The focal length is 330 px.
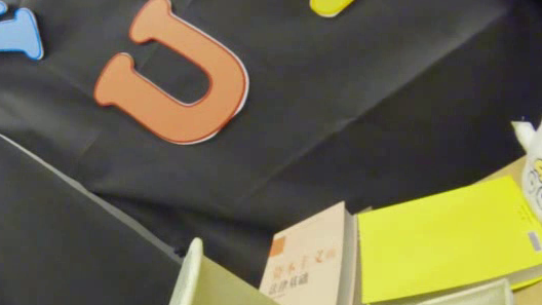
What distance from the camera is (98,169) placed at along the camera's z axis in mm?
754

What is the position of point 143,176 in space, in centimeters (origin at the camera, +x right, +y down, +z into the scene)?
(-30.3, 6.0, 75.0)

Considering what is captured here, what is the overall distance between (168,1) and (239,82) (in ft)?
0.76

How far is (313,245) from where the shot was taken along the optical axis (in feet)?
1.77

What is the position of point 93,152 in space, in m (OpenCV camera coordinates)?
(-0.425, -0.016, 0.734)

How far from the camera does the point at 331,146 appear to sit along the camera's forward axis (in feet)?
2.21

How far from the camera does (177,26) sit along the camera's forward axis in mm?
590

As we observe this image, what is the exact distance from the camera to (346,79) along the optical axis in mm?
605

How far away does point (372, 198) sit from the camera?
2.316 feet

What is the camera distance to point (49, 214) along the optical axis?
660 mm

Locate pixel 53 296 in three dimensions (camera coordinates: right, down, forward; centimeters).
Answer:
(-48.9, 36.6, 56.6)

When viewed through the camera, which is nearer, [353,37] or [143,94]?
[353,37]

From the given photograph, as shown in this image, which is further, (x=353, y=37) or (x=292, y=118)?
(x=292, y=118)

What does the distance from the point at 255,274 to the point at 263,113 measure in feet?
1.63

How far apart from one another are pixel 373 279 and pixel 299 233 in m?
0.22

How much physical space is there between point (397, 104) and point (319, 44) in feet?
0.60

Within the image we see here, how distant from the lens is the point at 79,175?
0.77m

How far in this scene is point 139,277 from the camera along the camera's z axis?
698 millimetres

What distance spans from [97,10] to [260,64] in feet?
1.16

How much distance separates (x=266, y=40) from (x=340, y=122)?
0.22m
